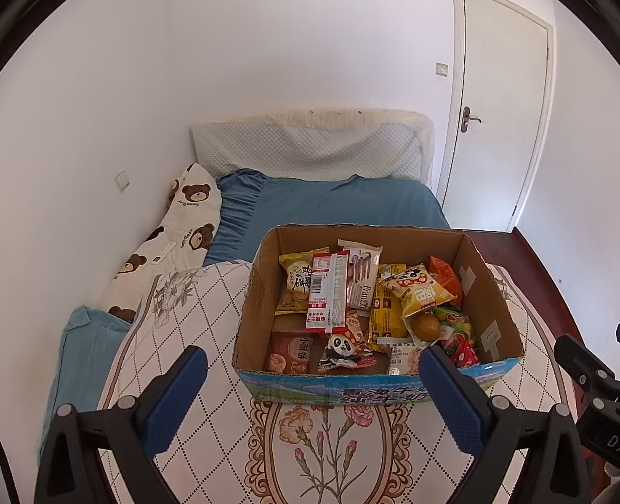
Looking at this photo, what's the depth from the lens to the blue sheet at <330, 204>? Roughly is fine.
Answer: 130 cm
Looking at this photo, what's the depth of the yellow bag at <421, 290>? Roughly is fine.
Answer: 31 cm
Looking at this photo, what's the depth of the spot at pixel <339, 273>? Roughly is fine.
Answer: 36 cm
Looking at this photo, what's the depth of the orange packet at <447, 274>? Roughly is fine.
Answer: 36 cm
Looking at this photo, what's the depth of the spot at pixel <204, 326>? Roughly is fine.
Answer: 39 cm
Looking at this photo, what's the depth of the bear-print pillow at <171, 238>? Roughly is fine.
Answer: 107 cm
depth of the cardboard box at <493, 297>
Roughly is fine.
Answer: 28 cm
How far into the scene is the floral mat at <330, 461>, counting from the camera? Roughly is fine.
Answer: 23 cm
